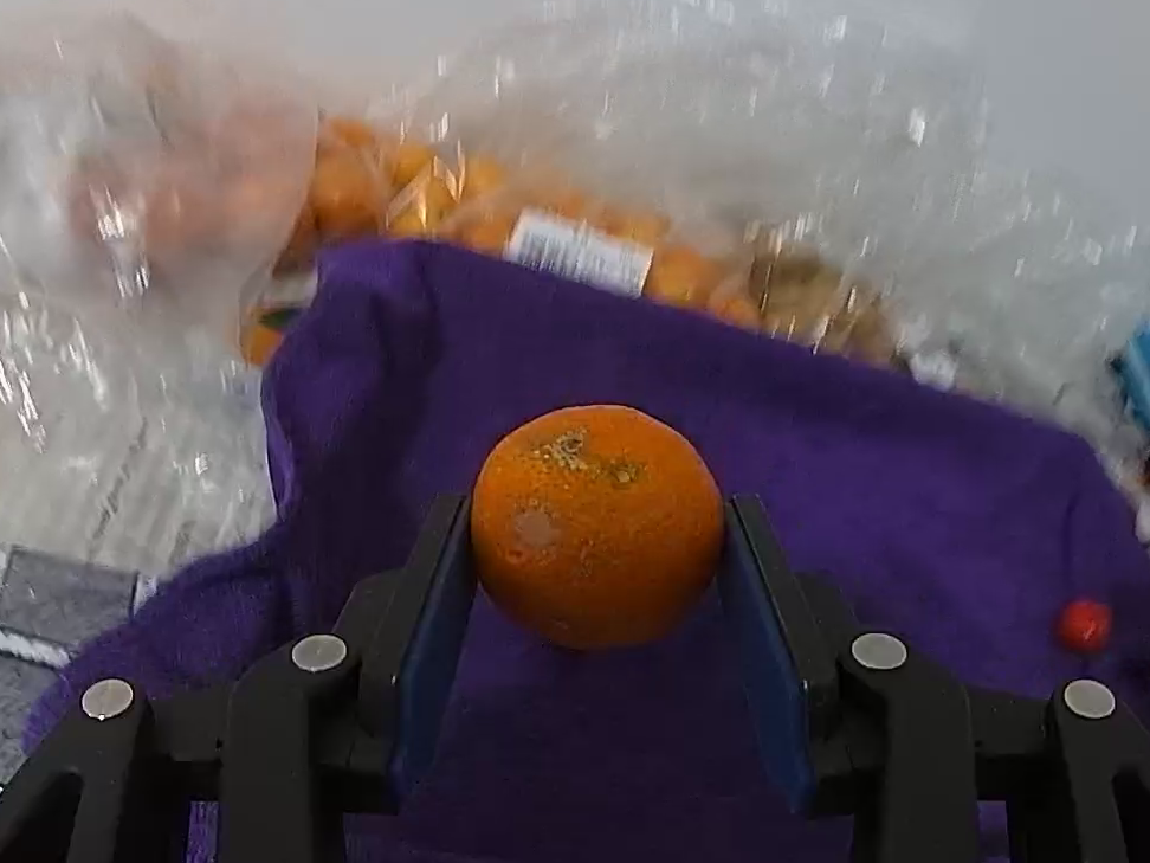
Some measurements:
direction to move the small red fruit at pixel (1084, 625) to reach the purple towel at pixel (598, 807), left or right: left
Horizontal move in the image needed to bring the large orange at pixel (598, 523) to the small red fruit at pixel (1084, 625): right.
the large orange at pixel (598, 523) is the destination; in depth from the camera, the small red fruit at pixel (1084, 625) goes closer
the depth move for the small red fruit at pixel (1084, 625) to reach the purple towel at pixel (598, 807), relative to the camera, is closer
